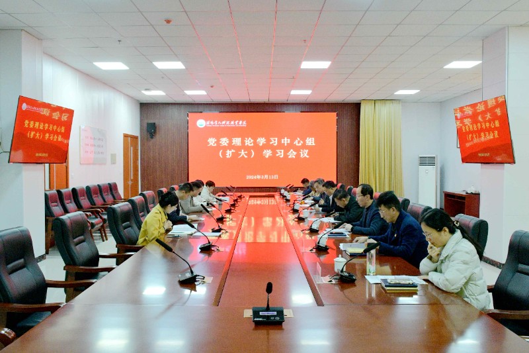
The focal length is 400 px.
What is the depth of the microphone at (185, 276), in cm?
265.0
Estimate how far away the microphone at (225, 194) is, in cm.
737.7
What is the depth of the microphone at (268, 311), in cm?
196.2
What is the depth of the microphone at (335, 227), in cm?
342.2
